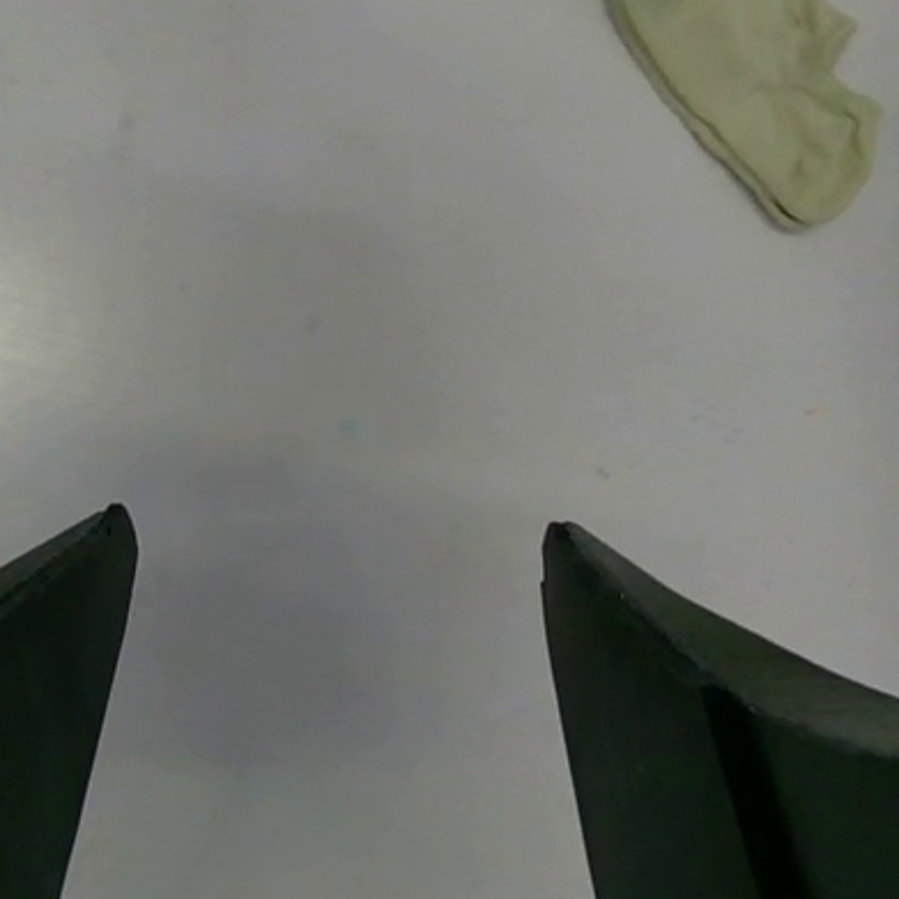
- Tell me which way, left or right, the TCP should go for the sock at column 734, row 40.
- Right.
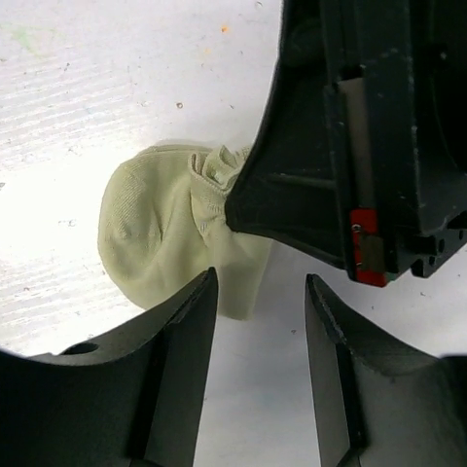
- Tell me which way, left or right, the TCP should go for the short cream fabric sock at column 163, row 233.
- Left.
